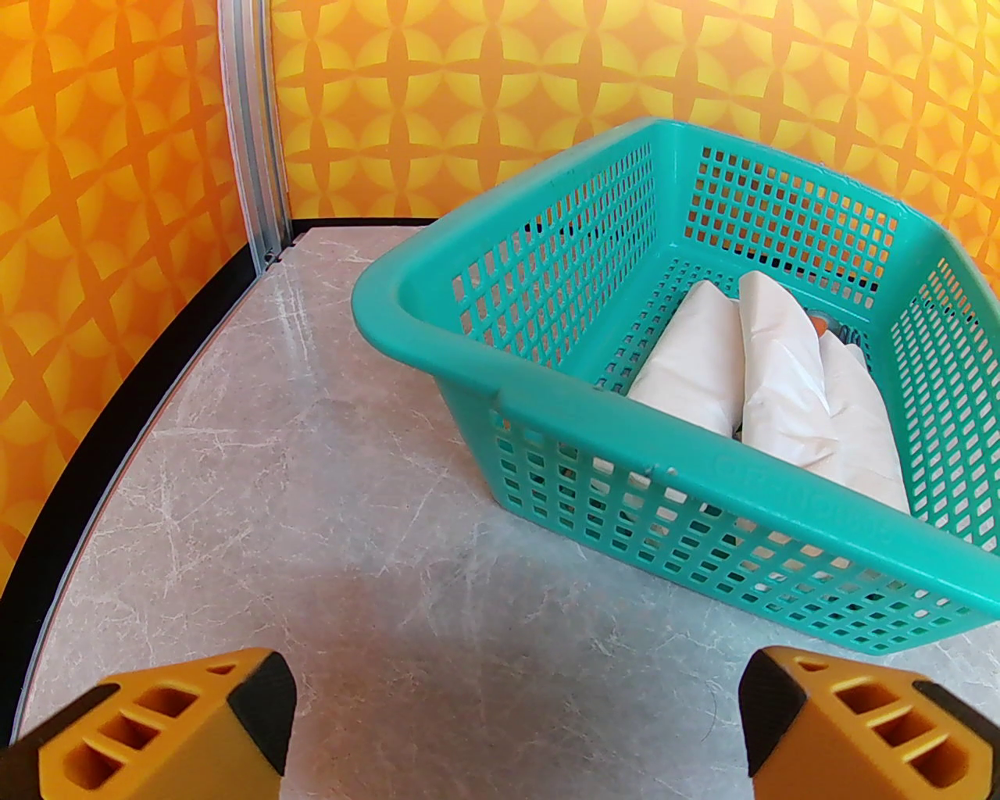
fingertip advance needed to reach the teal basket seen at column 594, row 423 (cm) ... 3.5
lateral move to align with the teal basket seen at column 594, row 423 (cm; count right as positive) ... +2.6
